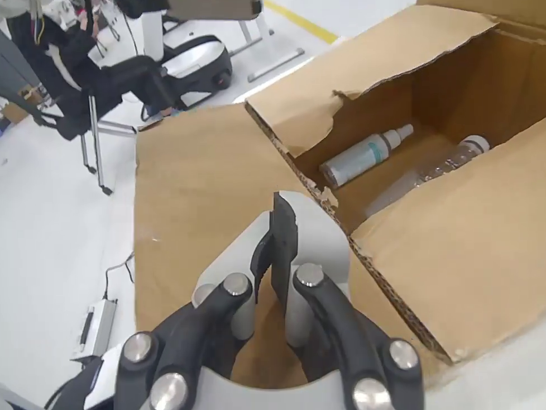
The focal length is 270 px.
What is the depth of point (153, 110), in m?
2.12
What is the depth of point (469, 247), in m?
0.14
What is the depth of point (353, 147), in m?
0.37
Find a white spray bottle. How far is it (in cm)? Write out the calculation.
Pixel: (370, 152)
Endpoints: (325, 178), (413, 127)
Span in pixels = √((413 − 325)² + (178 − 127)²) = 102 px
Real span ≈ 14.3 cm
Distance from the camera = focal length × real span ÷ span in pixels = 270 × 14.3 ÷ 102 = 37.9 cm
